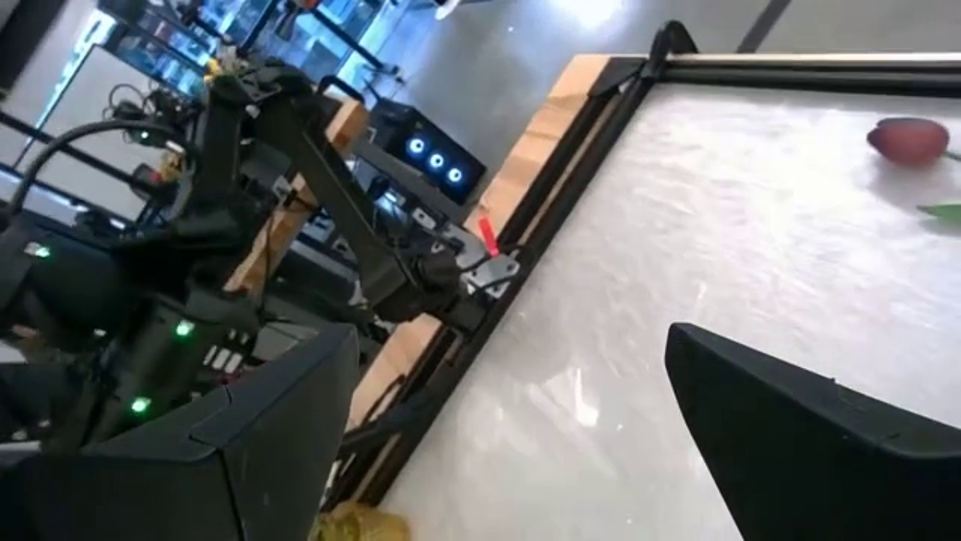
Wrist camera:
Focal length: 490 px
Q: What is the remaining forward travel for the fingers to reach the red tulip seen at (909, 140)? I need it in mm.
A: 268 millimeters
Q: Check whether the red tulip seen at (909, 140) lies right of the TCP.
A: Yes
